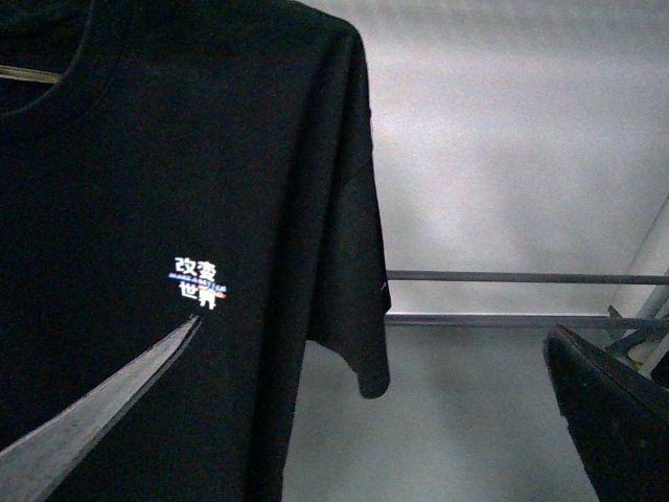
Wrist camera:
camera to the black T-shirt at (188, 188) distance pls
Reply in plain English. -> From where the picture was taken, the black T-shirt at (188, 188) is about 28.6 centimeters away.
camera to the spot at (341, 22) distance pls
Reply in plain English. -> From where the picture was taken, the spot at (341, 22) is about 26.9 centimeters away.
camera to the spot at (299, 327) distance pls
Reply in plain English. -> From where the picture was taken, the spot at (299, 327) is about 33.2 centimeters away.
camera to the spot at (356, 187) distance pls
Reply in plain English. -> From where the picture was taken, the spot at (356, 187) is about 30.1 centimeters away.
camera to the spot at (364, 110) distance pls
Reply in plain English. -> From where the picture was taken, the spot at (364, 110) is about 28.2 centimeters away.
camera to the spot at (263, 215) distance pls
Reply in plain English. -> From where the picture was taken, the spot at (263, 215) is about 29.3 centimeters away.
